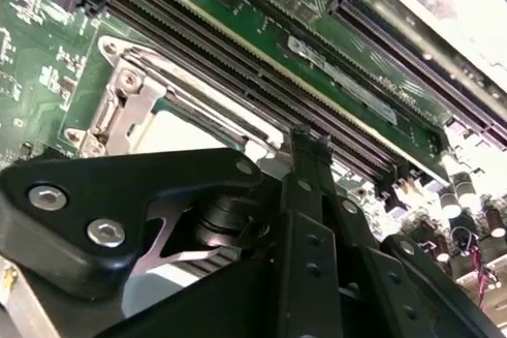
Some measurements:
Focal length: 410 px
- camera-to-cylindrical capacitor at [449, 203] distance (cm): 18.3
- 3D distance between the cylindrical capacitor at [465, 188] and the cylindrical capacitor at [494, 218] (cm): 2.4
